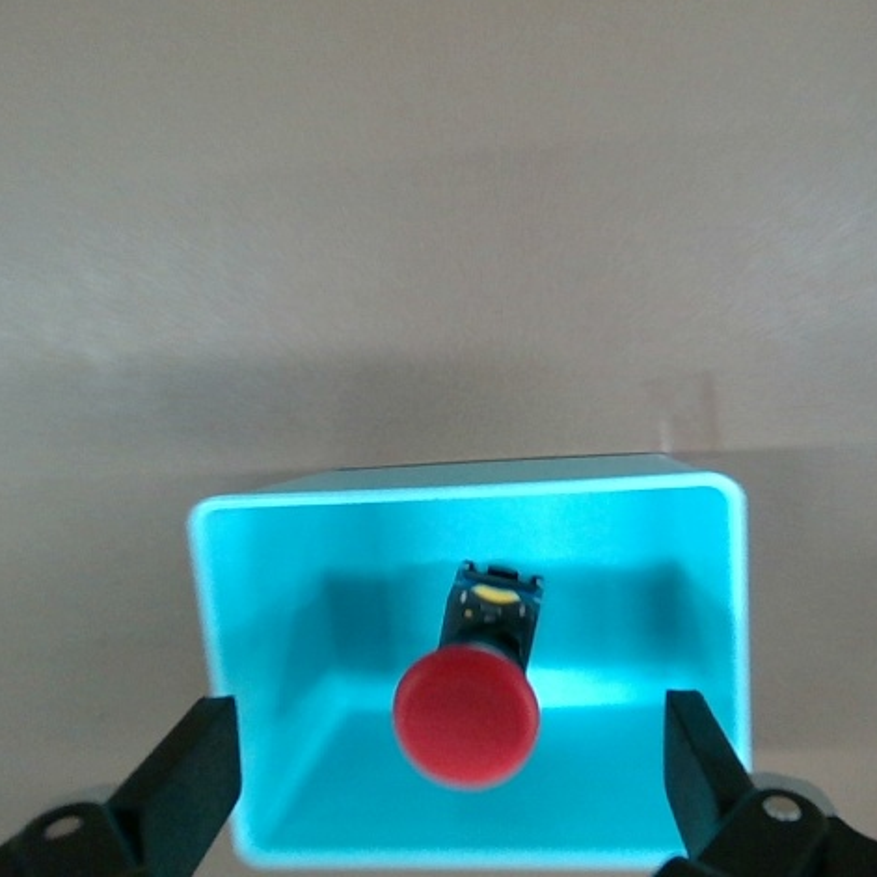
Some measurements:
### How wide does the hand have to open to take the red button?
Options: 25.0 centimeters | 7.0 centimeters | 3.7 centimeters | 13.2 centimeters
3.7 centimeters

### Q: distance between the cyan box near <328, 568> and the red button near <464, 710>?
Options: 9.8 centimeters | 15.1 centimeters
9.8 centimeters

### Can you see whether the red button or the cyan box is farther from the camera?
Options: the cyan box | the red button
the cyan box

